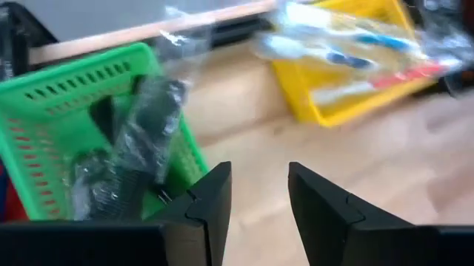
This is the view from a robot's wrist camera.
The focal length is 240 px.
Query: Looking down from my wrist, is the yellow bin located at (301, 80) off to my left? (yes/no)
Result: no
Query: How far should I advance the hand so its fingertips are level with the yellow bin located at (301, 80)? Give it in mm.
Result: 129 mm
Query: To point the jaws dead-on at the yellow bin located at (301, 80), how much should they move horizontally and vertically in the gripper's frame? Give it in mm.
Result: right by 48 mm and up by 28 mm
